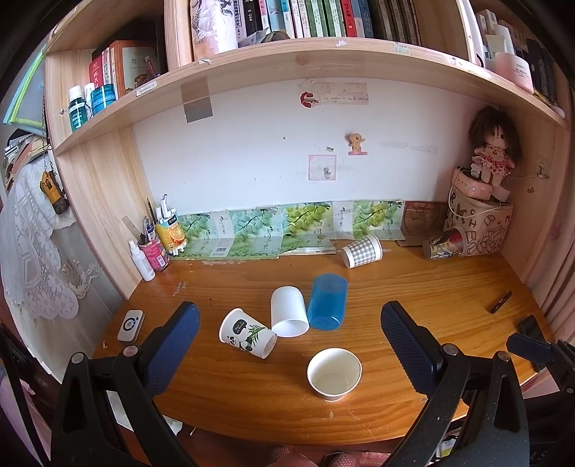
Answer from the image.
Which lies at a shorter distance from the camera: the blue cup at (326, 310) or the white cup at (334, 370)?
a. the blue cup
b. the white cup
b

Let me know whether the blue cup at (326, 310) exceeds 2.8 cm in width.
a. Yes
b. No
a

Can you estimate how far the blue cup at (326, 310) is from the white cup at (334, 370)?
a. 17.7 cm
b. 6.9 cm
c. 11.0 cm
d. 28.2 cm
c

